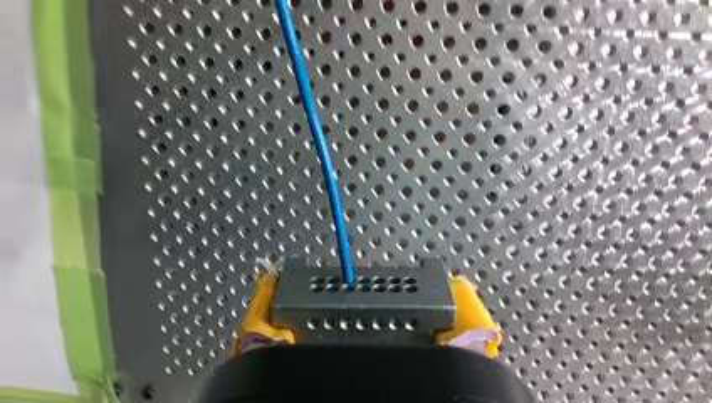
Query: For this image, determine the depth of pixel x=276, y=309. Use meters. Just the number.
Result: 0.115
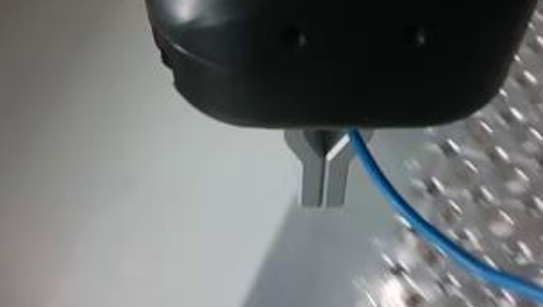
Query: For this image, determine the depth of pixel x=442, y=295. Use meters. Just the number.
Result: 0.207
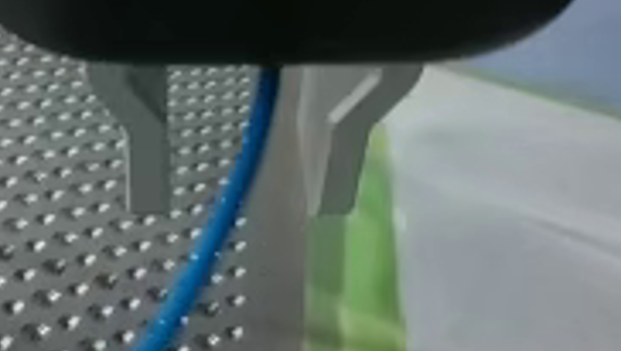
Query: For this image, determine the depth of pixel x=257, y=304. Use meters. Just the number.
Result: 0.405
